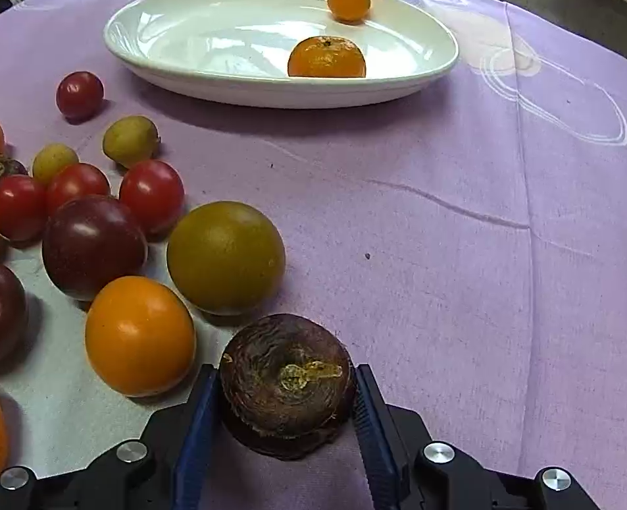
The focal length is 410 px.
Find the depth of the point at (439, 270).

6.4 in from the camera.

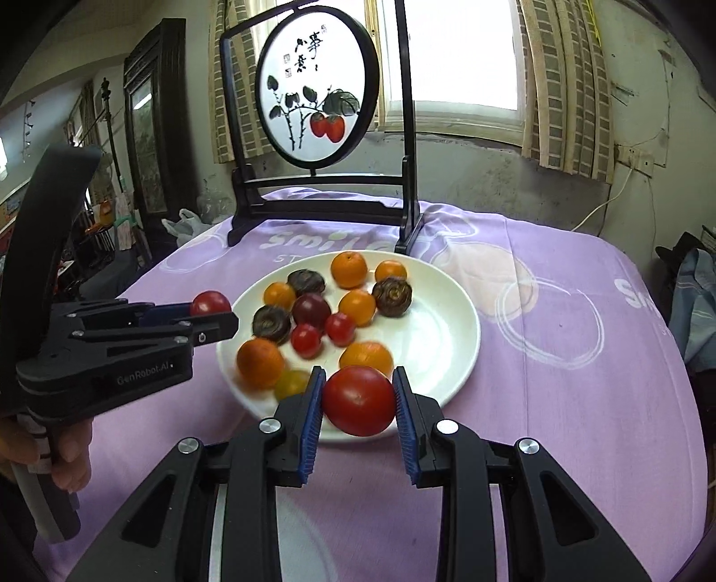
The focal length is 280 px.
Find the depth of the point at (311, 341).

9.6 in from the camera.

